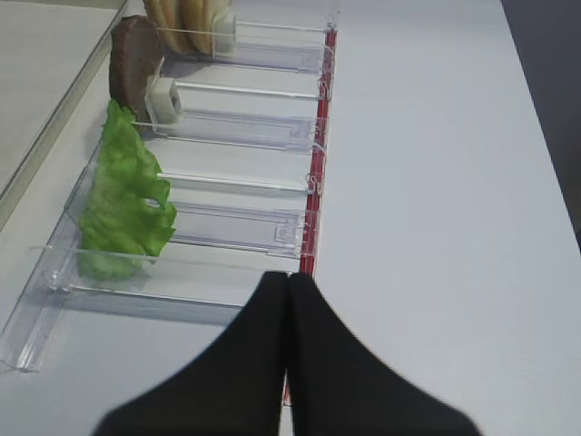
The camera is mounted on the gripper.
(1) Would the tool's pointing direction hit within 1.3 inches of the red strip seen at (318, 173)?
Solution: Nope.
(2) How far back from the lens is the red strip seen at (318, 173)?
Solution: 14.7 inches.
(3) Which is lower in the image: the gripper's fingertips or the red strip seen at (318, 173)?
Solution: The gripper's fingertips.
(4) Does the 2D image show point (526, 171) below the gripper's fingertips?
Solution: Nope.
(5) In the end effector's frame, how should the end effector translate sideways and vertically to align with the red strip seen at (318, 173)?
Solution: 0.9 inches right, 1.8 inches down.
